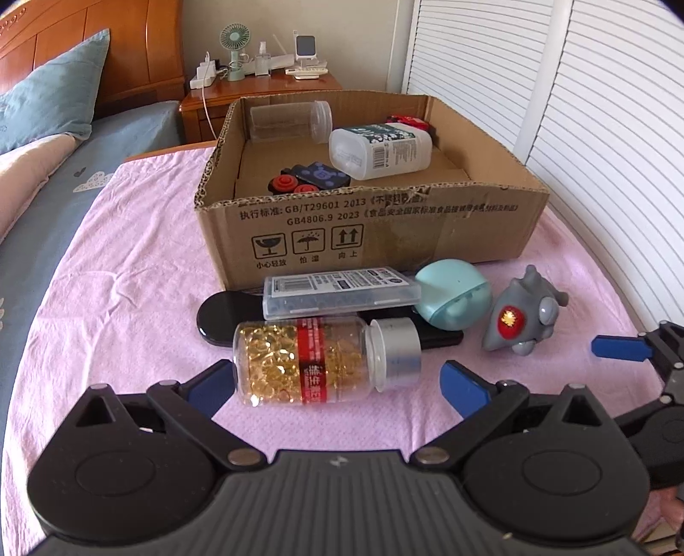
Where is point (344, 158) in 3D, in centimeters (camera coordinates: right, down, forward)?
(0.6, -12.2, 28.6)

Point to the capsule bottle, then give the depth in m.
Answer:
(316,359), 0.147 m

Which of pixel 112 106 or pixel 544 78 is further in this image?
pixel 112 106

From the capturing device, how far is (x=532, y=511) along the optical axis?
0.038m

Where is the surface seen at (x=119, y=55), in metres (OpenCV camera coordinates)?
(-0.718, -0.761, 0.642)

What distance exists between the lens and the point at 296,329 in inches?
6.15

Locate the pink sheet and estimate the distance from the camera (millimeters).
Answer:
[128,278], 224 millimeters

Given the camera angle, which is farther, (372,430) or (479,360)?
(479,360)

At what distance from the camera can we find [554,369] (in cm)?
19.1

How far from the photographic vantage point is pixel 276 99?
0.334 m

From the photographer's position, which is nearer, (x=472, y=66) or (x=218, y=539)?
(x=218, y=539)

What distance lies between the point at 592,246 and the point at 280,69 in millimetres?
1111

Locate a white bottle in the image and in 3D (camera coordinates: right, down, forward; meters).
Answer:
(380,149), at (0.037, -0.122, 0.264)

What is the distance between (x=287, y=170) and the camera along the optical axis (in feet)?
0.817

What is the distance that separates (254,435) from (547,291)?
0.645ft

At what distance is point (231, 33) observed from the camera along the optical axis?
742mm

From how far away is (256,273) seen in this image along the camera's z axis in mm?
207

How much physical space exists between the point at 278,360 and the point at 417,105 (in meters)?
0.380

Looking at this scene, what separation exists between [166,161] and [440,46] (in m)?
0.962

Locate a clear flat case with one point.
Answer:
[342,288]

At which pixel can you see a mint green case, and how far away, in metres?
(452, 294), 0.192 metres

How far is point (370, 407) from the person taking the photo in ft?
0.572
